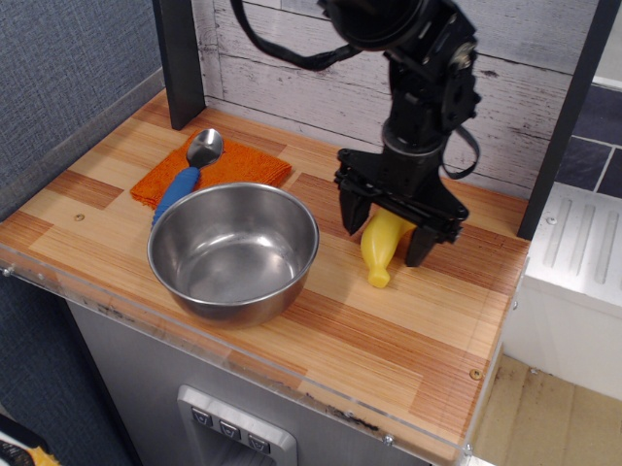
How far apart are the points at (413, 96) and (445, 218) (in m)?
0.099
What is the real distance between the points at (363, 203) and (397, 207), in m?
0.035
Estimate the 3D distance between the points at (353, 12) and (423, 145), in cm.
13.4
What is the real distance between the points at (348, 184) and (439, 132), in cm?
8.9
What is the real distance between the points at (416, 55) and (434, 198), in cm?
12.9
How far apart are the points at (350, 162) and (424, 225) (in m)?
0.069
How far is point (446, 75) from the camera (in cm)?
32.1
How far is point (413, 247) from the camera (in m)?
0.430
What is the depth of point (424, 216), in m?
0.419
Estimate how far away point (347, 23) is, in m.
0.263
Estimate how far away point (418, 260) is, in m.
0.438
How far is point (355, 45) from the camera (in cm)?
26.8
